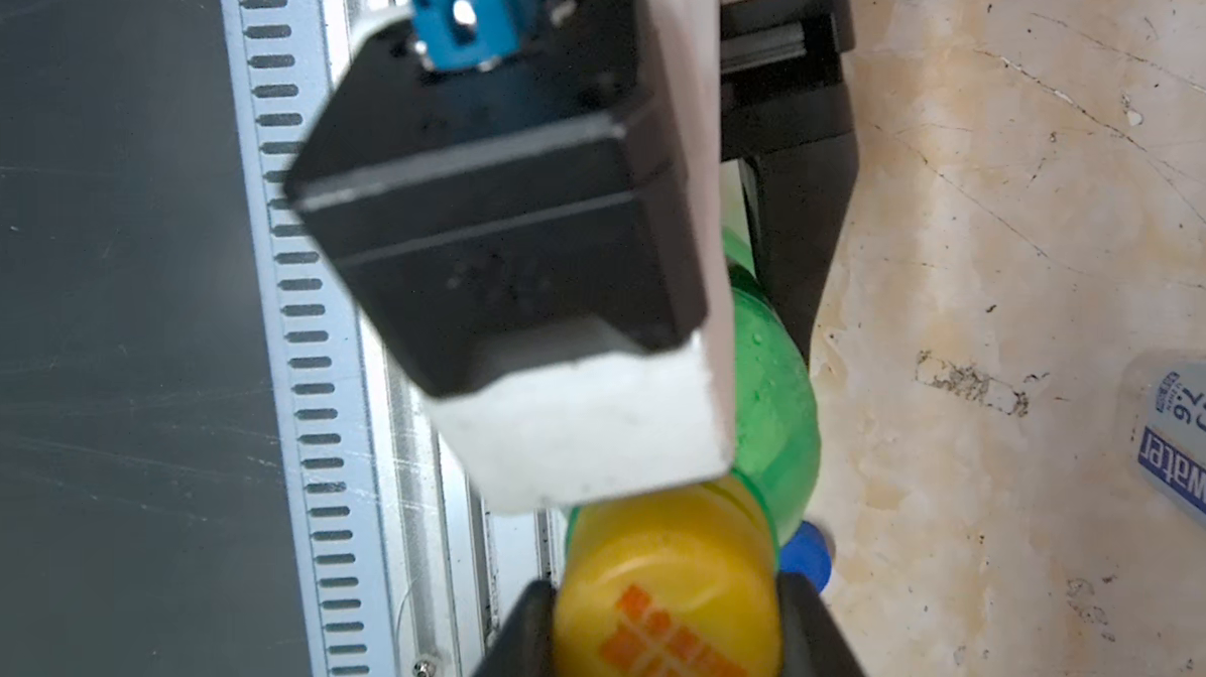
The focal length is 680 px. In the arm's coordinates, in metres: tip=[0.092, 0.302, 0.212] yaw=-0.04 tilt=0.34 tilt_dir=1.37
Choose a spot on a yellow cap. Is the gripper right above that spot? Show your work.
Yellow cap: at (665, 655)
Spot straight below the gripper: (673, 626)
Error right in the picture ≈ -0.002 m
Error up in the picture ≈ 0.005 m (measured in the arm's xy plane; from this camera angle, the point appears below the landing spot)
Picture right, in the arm's axes = (cos(yaw), sin(yaw)) = (cos(-0.04), sin(-0.04)) = (0.999, -0.040)
Picture up, in the arm's axes = (-sin(yaw), cos(yaw)) = (0.040, 0.999)
Move = error right * picture right + error up * picture up = -0.002 * (0.999, -0.040) + 0.005 * (0.040, 0.999) = (-0.002, 0.005) m
Goal = tip + move = (0.092, 0.302) + (-0.002, 0.005) = (0.090, 0.307) m
Distance to move = sqrt((-0.002)^2 + 0.005^2) = 0.005 m
Lined up (within 0.02 m)? 0.005 < 0.02, so yes
